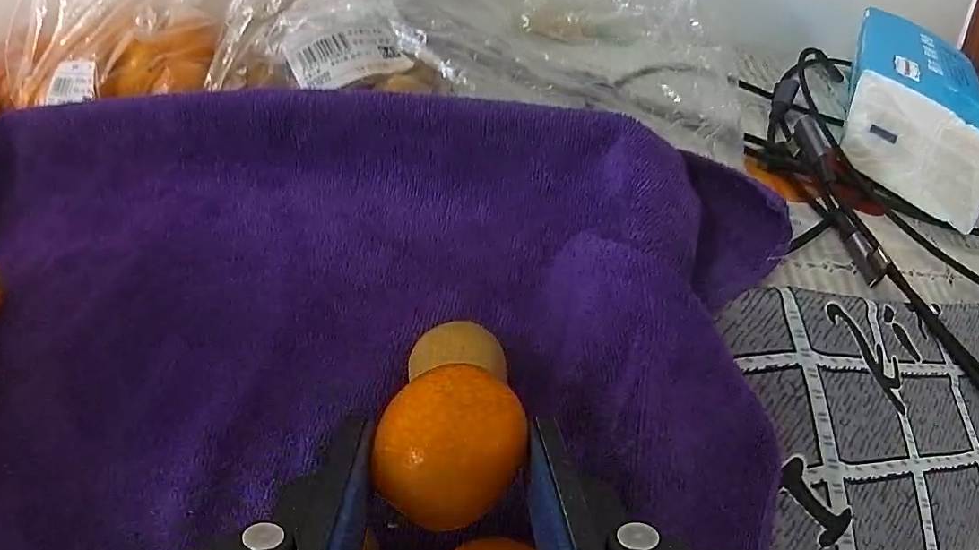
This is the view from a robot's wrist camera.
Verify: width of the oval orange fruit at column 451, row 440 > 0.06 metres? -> No.
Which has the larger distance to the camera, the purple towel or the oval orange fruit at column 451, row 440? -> The purple towel.
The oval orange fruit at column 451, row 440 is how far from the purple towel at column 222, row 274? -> Approximately 0.119 metres.
